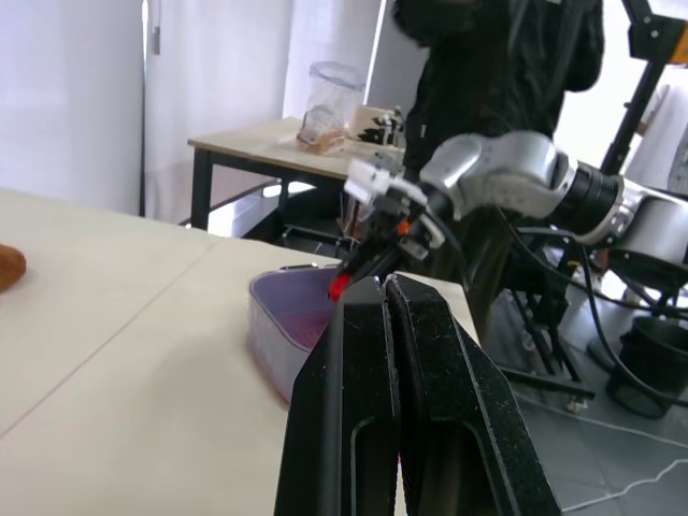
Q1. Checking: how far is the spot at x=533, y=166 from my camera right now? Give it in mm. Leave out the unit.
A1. 342

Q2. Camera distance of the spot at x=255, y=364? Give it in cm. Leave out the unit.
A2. 41.4

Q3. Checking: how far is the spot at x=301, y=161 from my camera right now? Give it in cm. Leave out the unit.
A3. 123.3

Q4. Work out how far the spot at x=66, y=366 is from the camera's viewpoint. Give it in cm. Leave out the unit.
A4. 37.1

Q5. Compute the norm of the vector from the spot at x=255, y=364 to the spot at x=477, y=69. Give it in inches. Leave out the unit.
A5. 25.8

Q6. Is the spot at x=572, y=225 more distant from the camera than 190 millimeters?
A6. Yes.

